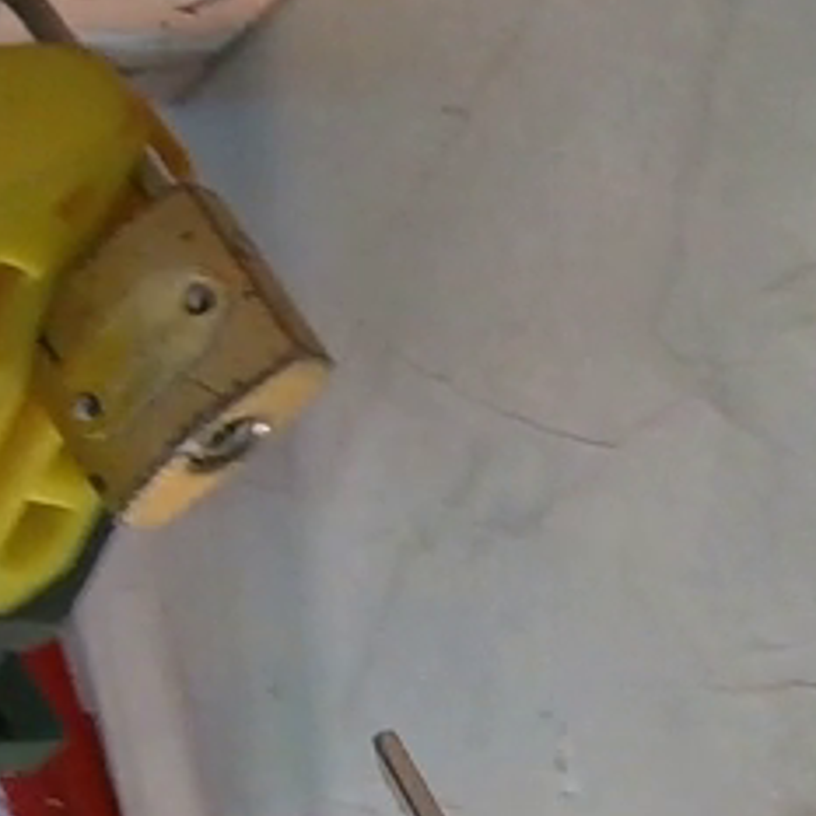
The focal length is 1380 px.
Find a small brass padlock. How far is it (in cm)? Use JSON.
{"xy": [180, 358], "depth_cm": 15.1}
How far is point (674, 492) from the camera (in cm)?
16.1
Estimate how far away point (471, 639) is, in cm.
22.1
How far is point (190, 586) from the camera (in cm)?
36.8
